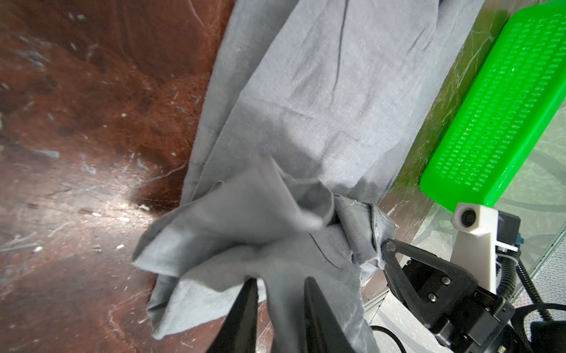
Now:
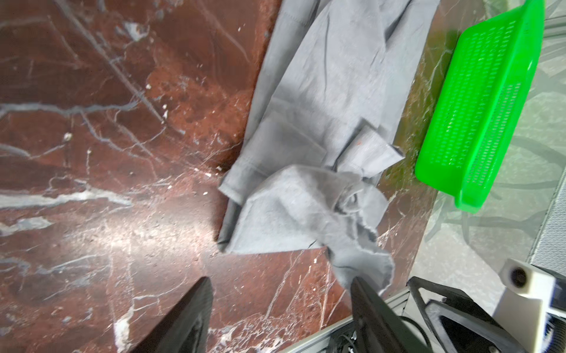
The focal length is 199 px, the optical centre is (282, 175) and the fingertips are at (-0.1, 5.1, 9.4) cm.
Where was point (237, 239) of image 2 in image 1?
[171, 323]
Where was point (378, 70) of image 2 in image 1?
[418, 60]
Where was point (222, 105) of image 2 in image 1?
[142, 102]
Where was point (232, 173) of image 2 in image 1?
[163, 239]
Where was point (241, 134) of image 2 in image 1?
[186, 152]
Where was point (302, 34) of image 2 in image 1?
out of view
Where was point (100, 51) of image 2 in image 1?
out of view
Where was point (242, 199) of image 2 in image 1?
[178, 273]
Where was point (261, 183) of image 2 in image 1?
[211, 258]
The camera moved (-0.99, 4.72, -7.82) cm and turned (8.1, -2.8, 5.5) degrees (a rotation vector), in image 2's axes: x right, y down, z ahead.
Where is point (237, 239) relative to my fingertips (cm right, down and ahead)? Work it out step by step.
Same point in image 1: (171, 323)
Lens distortion: small
With the camera's turn undone = (171, 323) rotated by (-8.1, 2.8, -5.5) degrees = (187, 379)
Shift in y = 379 - 239 = 140 px
Pixels from centre = 379 - 175 = 204 px
Depth = (focal length × move down - pixels from centre × move ahead) / shift = (199 × 4.72 - 204 × (-7.82)) / 140 = (939.28 - (-1595.28)) / 140 = 2534.56 / 140 = 18.1 cm
Right of the camera ≈ -4.1 cm
Down from the camera ≈ 5.4 cm
Offset = (right, down, depth) - fingertips = (-4.1, 5.4, 18.1) - (-0.1, 5.1, 9.4) = (-4.0, 0.3, 8.7) cm
Between the fingers? no
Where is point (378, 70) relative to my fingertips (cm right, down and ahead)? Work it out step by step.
Same point in image 1: (418, 60)
Lens distortion: small
With the camera's turn undone = (418, 60) rotated by (-8.1, 2.8, -5.5) degrees = (412, 80)
Shift in x = 412 - 378 = 34 px
Pixels from centre = 412 - 282 = 130 px
Depth = (focal length × move right - pixels from centre × move ahead) / shift = (199 × (-0.99) - 130 × (-7.82)) / 34 = (-197.01 - (-1016.6)) / 34 = 819.59 / 34 = 24.1 cm
Right of the camera ≈ 11.8 cm
Down from the camera ≈ -12.0 cm
Offset = (right, down, depth) - fingertips = (11.8, -12.0, 24.1) - (-0.1, 5.1, 9.4) = (11.9, -17.1, 14.7) cm
Between the fingers? no
